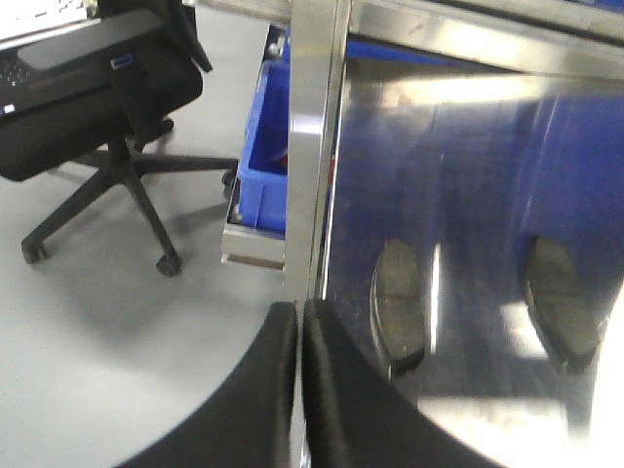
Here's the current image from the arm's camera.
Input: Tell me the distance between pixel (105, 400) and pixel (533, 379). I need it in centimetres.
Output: 102.8 cm
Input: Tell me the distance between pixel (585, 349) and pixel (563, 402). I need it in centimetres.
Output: 3.9 cm
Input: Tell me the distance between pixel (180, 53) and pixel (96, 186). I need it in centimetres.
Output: 42.8 cm
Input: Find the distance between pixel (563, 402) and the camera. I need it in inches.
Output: 12.3 in
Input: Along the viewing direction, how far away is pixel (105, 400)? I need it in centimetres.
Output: 109.9 cm
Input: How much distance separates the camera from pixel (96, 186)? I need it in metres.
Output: 1.237 m
